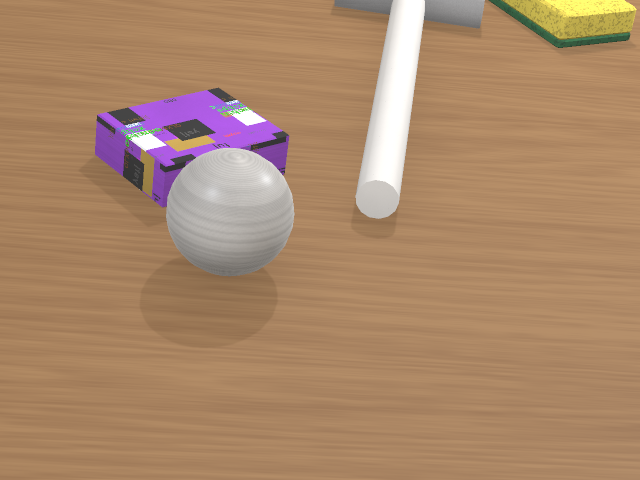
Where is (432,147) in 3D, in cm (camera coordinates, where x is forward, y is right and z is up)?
(98.0, 7.1, 5.8)

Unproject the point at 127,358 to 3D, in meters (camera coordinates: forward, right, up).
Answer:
(0.742, -0.092, -0.057)

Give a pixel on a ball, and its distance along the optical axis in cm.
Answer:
(230, 212), 77.6 cm

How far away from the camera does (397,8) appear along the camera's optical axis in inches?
43.92

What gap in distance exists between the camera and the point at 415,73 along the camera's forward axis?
1.04m

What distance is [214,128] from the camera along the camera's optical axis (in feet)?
2.97

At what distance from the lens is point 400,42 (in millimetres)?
1056

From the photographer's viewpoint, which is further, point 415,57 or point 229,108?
point 415,57

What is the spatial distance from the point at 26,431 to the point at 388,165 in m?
0.30

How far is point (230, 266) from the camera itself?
79.1cm

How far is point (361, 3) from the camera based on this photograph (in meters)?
1.15

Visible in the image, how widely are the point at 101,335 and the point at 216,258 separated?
0.237 ft

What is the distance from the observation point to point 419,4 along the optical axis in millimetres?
1128

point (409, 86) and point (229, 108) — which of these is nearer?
point (229, 108)

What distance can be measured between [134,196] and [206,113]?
7.5cm

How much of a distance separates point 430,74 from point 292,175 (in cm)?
19.6

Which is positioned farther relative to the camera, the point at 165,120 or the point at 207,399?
the point at 165,120

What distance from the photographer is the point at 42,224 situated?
0.84m
